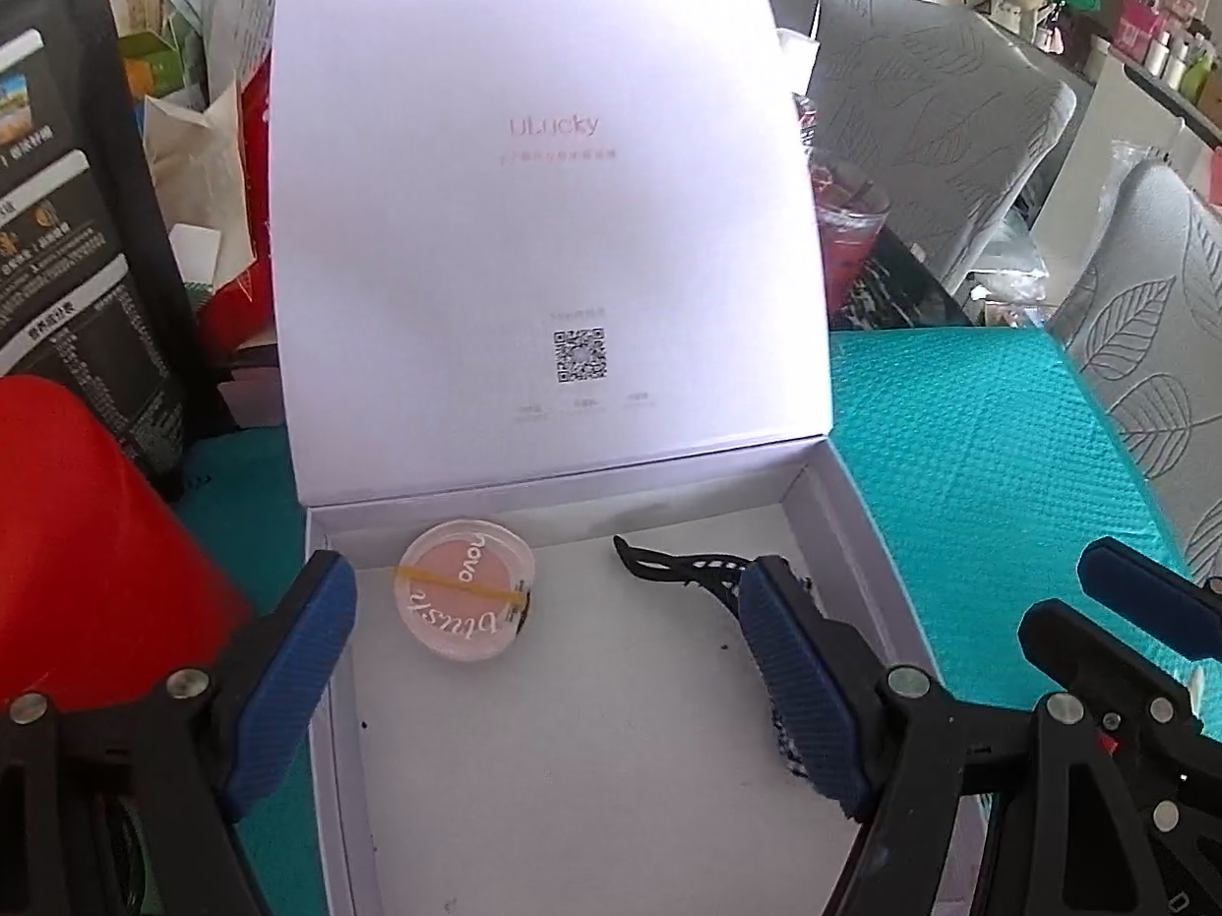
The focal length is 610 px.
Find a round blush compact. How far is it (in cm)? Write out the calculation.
Position in the image: (464, 581)
Edge pixels: (403, 556), (524, 617)
Apparent span = sqrt((524 - 403)^2 + (617 - 556)^2) = 136 px
Actual span ≈ 5.1 cm
Distance from the camera = focal length * actual span / apparent span = 610 * 5.1 / 136 = 22.9 cm
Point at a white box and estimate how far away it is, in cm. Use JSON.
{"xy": [580, 822], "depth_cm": 19.0}
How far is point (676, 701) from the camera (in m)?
0.223
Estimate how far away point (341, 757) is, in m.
0.180
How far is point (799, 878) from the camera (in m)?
0.169
